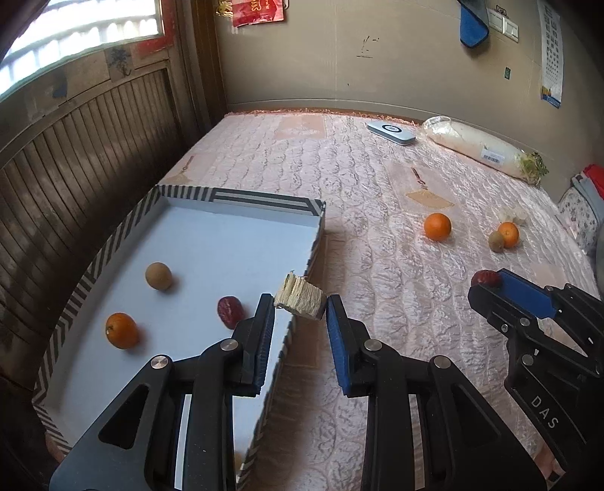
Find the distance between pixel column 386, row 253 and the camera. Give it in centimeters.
It's about 22.3 centimeters away.
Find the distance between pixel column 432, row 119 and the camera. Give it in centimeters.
It's about 38.2 centimeters away.
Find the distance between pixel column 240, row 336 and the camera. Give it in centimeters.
It's about 8.6 centimeters away.
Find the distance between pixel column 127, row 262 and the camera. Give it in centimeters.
It's about 22.2 centimeters away.
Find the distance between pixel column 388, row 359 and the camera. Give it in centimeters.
It's about 7.1 centimeters away.
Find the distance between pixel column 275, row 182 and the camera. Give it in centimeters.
It's about 31.1 centimeters away.
